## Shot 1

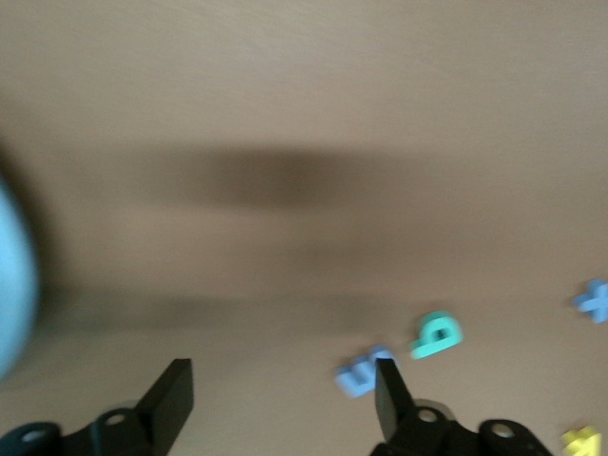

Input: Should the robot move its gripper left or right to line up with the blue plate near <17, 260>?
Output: left
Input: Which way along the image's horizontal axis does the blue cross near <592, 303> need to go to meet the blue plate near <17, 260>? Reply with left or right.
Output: left
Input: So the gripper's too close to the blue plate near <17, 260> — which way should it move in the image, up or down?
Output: down
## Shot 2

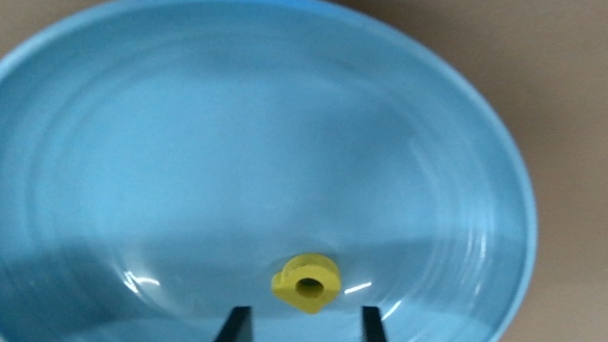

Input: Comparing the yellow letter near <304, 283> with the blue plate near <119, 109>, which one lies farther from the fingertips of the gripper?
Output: the blue plate
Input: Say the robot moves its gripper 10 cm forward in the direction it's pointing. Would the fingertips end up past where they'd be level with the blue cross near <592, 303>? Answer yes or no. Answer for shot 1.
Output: yes
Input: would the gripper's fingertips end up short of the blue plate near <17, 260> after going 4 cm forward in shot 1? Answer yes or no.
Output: no
